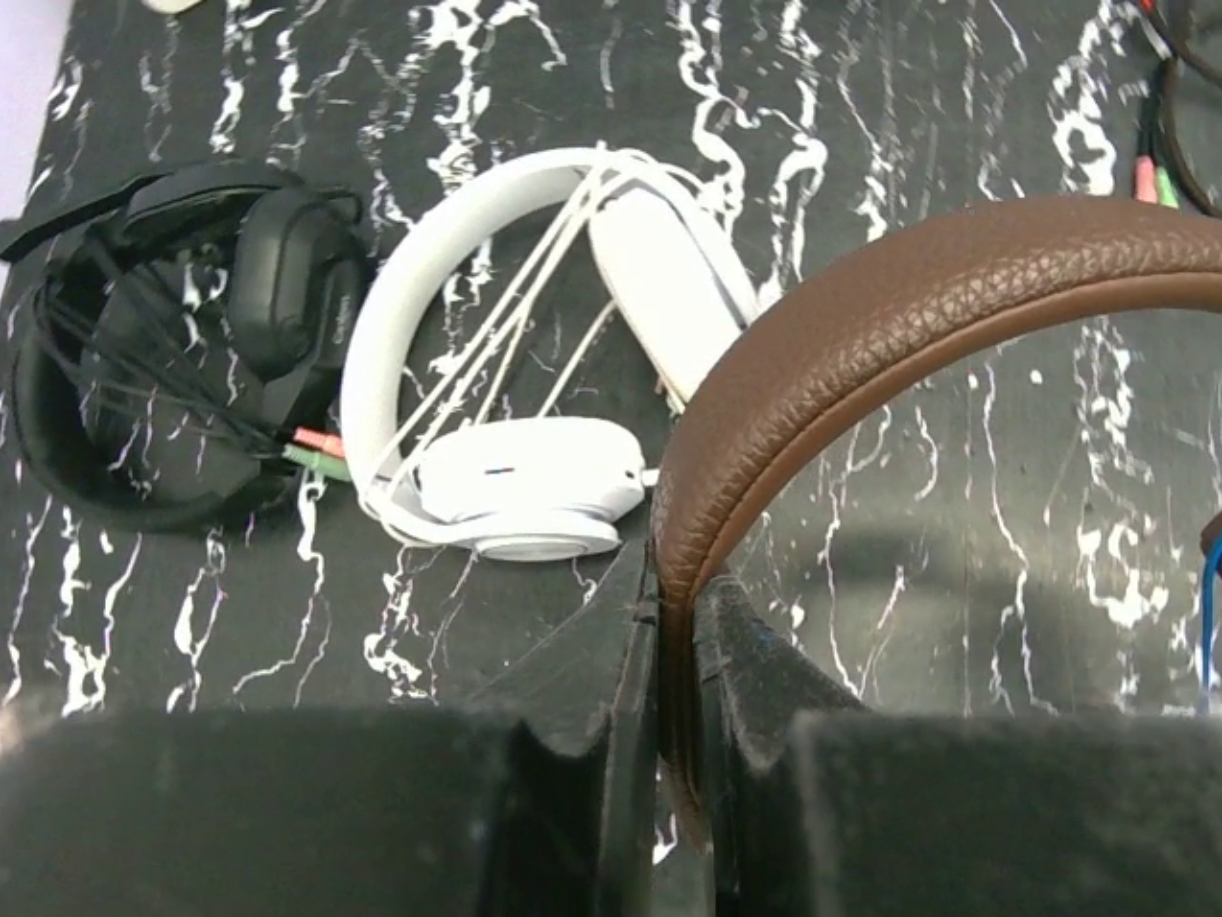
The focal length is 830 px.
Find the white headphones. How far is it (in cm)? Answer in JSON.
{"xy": [515, 490], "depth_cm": 30.5}
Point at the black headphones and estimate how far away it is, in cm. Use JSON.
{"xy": [221, 202], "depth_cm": 36.2}
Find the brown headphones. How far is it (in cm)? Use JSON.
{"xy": [1006, 269], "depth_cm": 10.3}
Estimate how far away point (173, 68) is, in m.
0.467
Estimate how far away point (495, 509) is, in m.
0.309
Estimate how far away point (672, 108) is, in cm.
41.4
